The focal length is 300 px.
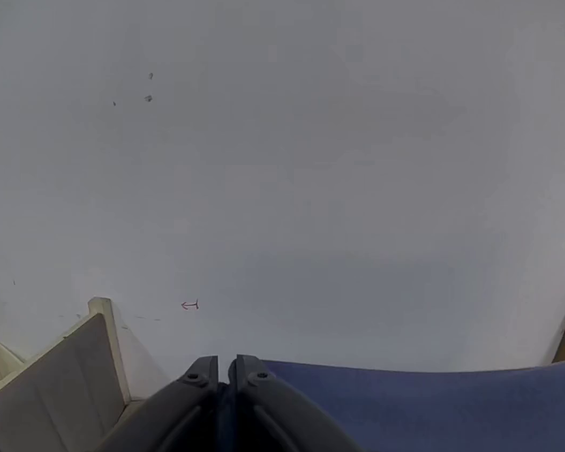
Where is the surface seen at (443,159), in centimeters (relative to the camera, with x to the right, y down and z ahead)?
(38.7, -15.7, 66.4)

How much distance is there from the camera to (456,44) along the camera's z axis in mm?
595

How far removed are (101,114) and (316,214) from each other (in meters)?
0.616

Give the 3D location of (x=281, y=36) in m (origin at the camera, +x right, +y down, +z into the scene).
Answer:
(0.015, -0.438, 0.623)

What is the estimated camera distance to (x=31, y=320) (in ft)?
2.727

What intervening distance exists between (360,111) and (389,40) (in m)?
0.195

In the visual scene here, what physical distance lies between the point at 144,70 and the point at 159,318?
26.66 inches

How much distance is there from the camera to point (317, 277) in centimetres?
73.9

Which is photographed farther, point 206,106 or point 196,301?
point 196,301

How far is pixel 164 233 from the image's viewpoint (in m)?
0.736

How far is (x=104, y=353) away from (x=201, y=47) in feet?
2.851

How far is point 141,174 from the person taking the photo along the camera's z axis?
706 millimetres

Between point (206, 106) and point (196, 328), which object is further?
point (196, 328)

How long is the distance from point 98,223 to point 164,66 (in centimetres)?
46.1

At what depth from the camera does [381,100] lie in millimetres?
644

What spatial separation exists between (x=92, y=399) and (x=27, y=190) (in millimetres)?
681

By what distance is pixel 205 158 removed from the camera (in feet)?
2.270

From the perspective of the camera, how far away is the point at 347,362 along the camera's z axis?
785mm

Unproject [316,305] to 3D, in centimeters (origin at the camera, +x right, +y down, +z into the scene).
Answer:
(8.9, 19.9, 75.5)

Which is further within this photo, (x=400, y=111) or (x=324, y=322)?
(x=324, y=322)

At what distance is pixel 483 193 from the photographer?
67.3 centimetres
